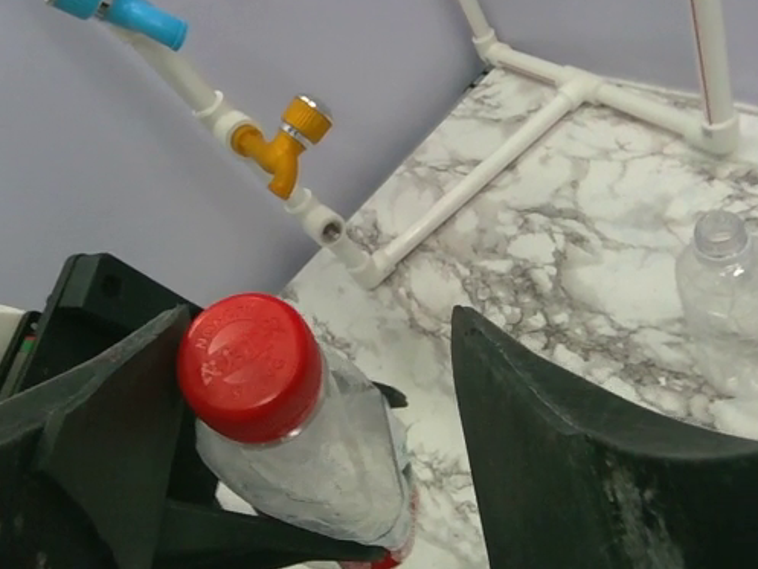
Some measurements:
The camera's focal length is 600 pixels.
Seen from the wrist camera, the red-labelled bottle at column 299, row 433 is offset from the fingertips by 0.005 m to the left.
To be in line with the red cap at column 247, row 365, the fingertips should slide 0.015 m to the left.
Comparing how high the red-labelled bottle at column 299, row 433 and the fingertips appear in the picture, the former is lower.
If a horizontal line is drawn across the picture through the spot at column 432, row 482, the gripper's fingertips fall above it.
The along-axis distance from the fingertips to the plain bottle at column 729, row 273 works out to 0.141 m.
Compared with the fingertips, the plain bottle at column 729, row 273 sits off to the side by 0.245 m to the right.
